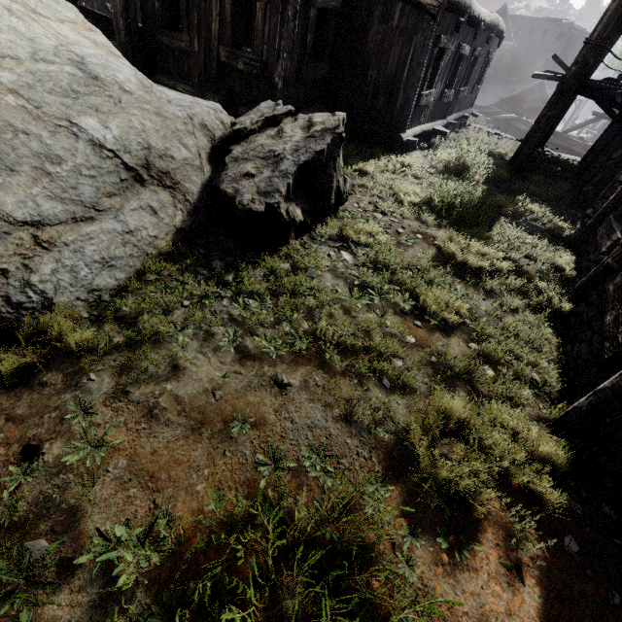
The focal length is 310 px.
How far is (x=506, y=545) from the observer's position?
2188 millimetres

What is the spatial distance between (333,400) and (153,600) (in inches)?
67.0

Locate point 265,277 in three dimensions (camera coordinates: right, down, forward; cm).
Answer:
(-55, -41, 381)

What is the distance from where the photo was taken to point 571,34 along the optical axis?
40000 mm

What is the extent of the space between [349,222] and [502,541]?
4329mm

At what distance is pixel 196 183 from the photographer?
14.0 feet

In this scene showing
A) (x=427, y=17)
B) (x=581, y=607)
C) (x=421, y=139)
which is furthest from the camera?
(x=421, y=139)

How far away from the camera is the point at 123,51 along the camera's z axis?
8180 millimetres

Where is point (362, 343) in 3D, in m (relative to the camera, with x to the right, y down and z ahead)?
(0.53, 0.34, 3.24)

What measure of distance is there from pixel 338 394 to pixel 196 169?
3611 mm

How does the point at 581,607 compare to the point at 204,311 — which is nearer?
the point at 581,607

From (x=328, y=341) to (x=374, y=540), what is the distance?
68.4 inches

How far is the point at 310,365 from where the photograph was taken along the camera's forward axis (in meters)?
3.01

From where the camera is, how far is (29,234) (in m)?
2.69

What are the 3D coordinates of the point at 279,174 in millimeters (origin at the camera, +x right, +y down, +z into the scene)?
(-403, -1743, 3971)

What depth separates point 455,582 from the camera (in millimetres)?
1983

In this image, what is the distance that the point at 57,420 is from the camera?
7.39ft

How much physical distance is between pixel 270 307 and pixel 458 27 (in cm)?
968

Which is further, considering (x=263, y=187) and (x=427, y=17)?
(x=427, y=17)

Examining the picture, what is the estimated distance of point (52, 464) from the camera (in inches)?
80.9

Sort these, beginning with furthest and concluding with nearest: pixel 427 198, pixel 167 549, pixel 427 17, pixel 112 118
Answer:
pixel 427 17 → pixel 427 198 → pixel 112 118 → pixel 167 549

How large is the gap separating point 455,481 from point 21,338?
3.52 meters

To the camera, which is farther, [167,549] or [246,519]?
[246,519]
